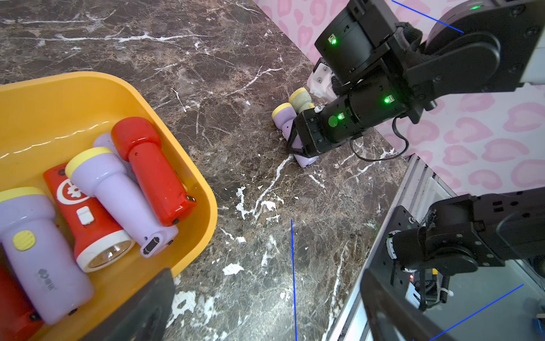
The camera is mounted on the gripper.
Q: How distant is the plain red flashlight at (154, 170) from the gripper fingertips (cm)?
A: 16.6 cm.
